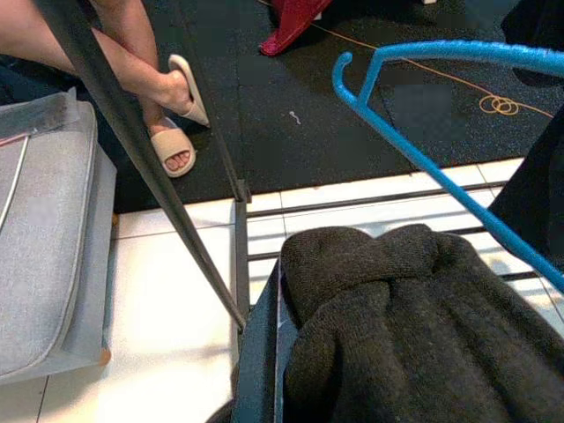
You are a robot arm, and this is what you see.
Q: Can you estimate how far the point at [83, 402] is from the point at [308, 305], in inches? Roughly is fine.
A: 33in
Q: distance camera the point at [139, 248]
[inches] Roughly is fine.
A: 35in
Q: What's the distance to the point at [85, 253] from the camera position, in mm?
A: 627mm
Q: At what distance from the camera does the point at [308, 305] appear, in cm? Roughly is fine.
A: 8cm
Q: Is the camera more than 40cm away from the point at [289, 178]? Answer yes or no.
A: yes
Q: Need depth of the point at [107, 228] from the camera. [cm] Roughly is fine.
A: 75cm
